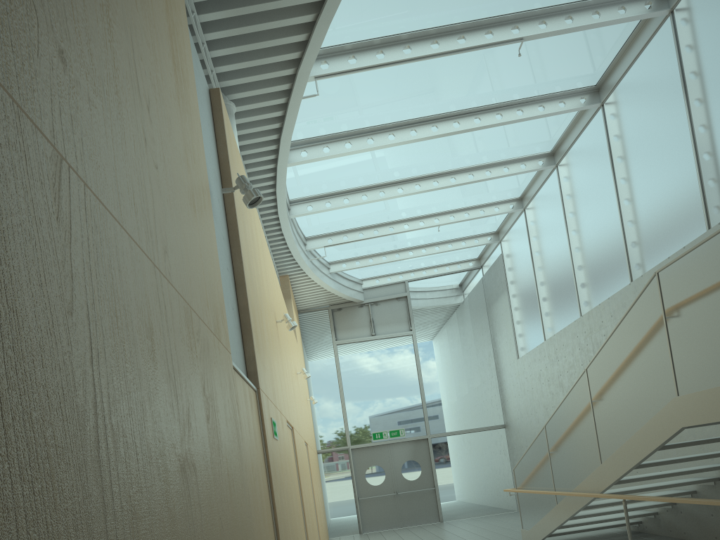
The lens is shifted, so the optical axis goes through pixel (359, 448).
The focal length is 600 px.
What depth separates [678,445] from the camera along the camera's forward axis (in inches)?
208

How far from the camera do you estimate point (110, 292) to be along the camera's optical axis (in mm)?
1286

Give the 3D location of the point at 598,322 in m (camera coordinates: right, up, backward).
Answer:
(3.65, 1.94, -9.17)

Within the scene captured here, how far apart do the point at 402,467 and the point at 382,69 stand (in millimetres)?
9310

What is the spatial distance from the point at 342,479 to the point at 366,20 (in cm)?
1003

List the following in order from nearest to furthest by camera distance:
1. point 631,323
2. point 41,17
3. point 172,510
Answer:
point 41,17
point 172,510
point 631,323

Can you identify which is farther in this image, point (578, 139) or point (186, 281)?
point (578, 139)

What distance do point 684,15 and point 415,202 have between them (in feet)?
16.7

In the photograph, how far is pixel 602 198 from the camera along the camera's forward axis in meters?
8.56

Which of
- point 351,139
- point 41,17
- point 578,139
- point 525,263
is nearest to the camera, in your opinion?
point 41,17

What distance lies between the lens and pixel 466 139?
887 centimetres

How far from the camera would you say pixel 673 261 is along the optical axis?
177 inches

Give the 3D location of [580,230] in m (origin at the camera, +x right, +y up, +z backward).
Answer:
(3.47, 3.43, -9.40)

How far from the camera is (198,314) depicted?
2.22m

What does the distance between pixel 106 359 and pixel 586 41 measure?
818cm

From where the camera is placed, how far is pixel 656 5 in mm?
6515

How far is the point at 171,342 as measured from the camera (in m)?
1.75

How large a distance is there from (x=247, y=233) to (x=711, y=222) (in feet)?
16.4

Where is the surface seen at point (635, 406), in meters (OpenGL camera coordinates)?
(2.47, 0.38, -5.35)

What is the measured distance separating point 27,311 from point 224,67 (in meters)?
5.70

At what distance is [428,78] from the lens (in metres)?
7.16

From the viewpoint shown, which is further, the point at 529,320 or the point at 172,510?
the point at 529,320

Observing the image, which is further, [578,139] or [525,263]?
[525,263]
